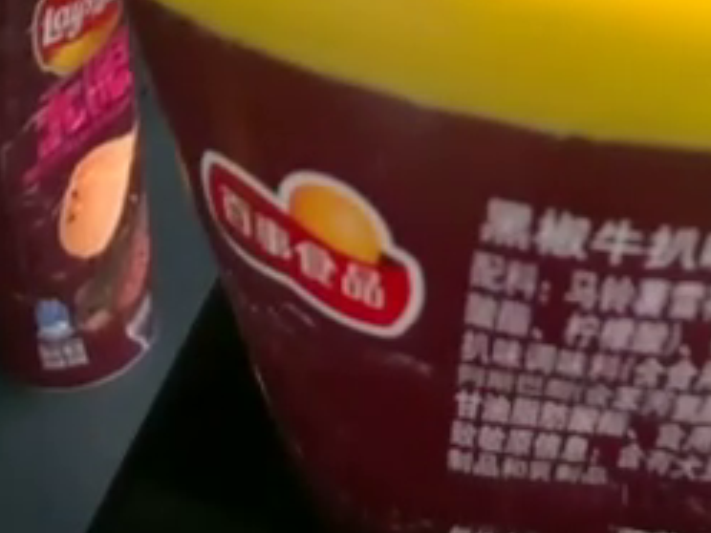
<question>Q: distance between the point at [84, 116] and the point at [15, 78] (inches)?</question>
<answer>1.2 inches</answer>
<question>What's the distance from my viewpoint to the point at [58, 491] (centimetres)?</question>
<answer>34.9 centimetres</answer>
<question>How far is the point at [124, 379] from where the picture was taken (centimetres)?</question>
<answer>39.0 centimetres</answer>
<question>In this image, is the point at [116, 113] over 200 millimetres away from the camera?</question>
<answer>yes</answer>
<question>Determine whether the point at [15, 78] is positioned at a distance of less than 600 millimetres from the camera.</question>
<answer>yes</answer>
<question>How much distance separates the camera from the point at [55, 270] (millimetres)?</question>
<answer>333 millimetres</answer>
